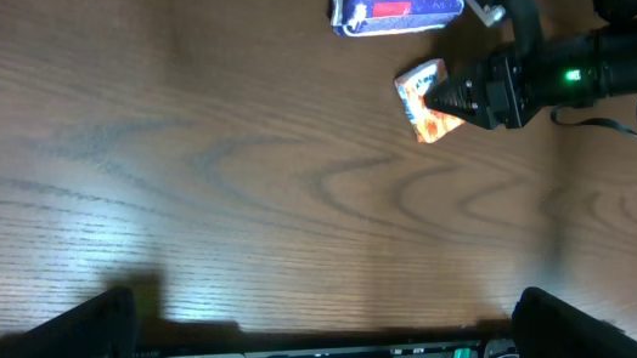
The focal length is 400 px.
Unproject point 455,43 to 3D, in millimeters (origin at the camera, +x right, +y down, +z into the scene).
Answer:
(153, -152, 435)

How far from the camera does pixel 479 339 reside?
0.507 metres

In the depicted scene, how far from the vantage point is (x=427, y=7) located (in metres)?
0.354

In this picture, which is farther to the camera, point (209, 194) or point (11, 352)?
point (209, 194)

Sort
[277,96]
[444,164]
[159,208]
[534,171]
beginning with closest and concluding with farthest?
[159,208], [277,96], [444,164], [534,171]

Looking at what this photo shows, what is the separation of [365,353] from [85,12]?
1.356 ft

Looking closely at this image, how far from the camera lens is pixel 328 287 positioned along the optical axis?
0.422 metres

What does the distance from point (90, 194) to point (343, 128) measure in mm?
234

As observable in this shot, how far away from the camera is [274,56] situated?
361mm

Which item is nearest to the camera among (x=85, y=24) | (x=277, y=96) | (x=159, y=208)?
(x=85, y=24)

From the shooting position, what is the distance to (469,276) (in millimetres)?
498

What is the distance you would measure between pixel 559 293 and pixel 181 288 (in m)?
0.526

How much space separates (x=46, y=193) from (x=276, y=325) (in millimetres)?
239

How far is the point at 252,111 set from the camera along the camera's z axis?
36.1 cm

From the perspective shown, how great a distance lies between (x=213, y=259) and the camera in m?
0.369

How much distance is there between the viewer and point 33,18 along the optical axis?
0.947 feet

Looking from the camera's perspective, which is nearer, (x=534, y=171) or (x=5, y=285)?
(x=5, y=285)

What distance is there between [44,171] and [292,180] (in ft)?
0.670

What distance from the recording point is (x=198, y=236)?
0.361m

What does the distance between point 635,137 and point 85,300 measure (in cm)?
74.3

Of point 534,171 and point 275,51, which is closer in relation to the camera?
point 275,51

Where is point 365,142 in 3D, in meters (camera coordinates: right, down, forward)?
(0.049, -0.038, 0.411)

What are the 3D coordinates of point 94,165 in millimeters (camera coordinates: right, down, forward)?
(-182, -11, 320)
